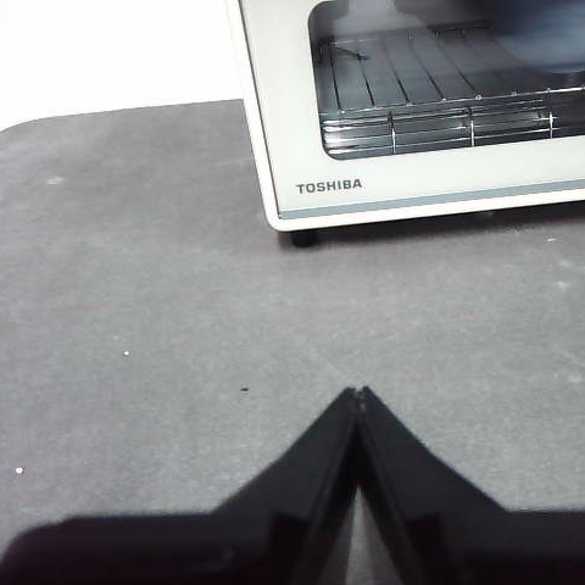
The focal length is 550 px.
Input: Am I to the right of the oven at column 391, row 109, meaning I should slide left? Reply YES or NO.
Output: NO.
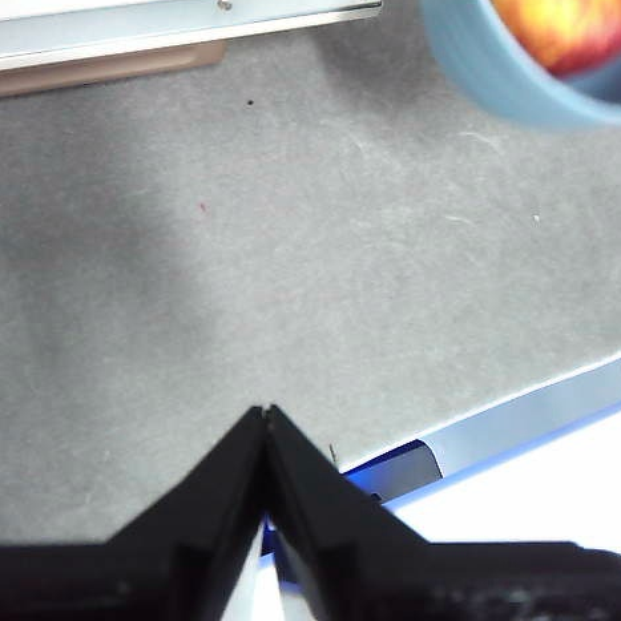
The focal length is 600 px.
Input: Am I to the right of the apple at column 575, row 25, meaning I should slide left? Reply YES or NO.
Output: NO.
